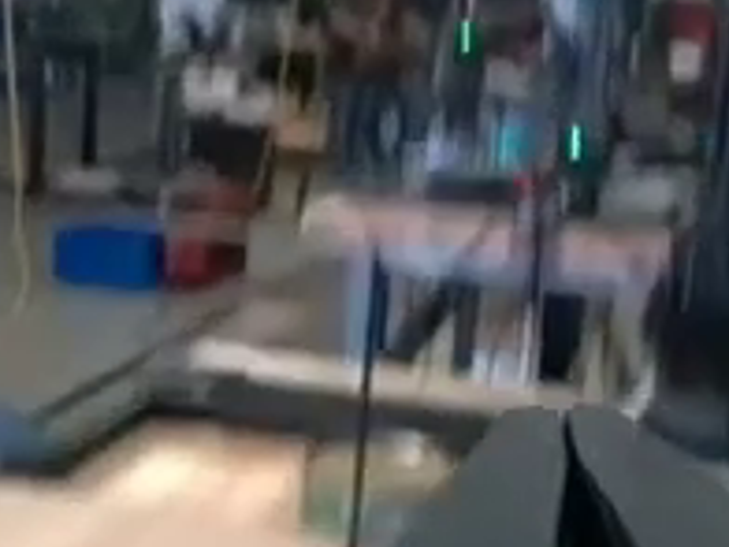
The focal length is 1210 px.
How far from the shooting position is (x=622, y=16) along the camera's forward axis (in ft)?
8.358

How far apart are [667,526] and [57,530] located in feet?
1.666

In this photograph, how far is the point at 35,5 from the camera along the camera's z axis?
16.406 feet

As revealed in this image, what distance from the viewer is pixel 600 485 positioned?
8.7 centimetres

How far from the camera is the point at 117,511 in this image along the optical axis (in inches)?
22.73

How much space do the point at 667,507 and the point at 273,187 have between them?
4.837m

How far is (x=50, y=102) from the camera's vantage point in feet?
16.642

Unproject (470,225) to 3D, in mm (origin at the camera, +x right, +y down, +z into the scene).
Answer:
(170, -77, 1895)

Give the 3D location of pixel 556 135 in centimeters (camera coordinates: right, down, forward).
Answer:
(34.5, -24.6, 213.8)

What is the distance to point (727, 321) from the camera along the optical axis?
2.336 ft

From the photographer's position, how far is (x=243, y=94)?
15.942 ft

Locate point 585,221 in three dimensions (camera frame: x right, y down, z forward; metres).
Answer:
(0.357, -0.084, 1.918)

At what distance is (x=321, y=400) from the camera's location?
856mm

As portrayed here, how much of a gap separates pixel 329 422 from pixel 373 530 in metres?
0.178

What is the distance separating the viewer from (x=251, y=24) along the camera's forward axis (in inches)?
188.08
